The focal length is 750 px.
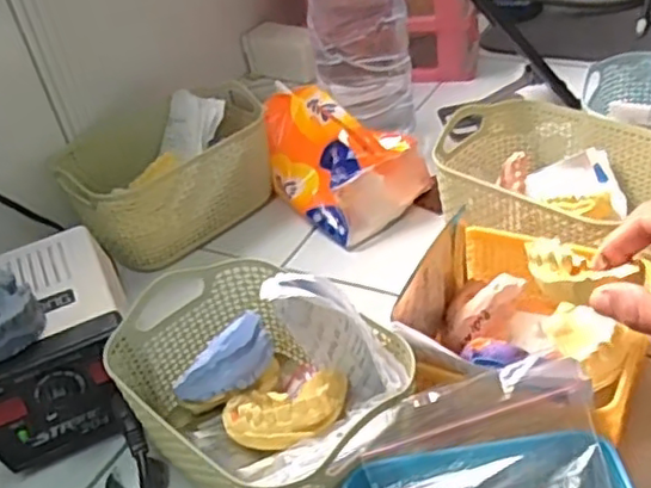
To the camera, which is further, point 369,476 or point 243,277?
point 243,277

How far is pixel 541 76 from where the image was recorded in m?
0.69

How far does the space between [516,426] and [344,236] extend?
27.6 centimetres

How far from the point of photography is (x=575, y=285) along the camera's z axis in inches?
14.30

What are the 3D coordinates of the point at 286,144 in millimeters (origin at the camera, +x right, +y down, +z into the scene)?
(-34, -85, 652)

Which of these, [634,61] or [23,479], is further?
[634,61]

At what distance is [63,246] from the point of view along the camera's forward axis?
1.669 ft

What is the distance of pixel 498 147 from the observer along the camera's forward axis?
589mm

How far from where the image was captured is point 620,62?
61.1cm

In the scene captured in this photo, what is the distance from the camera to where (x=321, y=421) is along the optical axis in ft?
1.32

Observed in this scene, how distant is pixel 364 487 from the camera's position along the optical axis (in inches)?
13.86

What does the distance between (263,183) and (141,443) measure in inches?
11.06

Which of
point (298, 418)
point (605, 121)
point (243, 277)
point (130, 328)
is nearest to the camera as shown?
point (298, 418)

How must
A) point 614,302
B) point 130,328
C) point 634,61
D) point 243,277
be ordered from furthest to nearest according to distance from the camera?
point 634,61 > point 243,277 > point 130,328 > point 614,302

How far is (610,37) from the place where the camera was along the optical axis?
32.57 inches

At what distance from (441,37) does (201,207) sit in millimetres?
326

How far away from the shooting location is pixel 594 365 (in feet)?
1.35

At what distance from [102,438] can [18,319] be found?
4.21 inches

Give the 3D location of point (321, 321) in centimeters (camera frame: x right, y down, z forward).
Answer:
(-0.2, 4.6, 44.0)

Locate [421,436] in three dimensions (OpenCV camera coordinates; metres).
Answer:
(0.046, 0.093, 0.356)

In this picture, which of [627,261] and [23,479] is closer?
[627,261]

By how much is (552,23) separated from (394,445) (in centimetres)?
66.4

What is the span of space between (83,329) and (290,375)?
0.425 feet
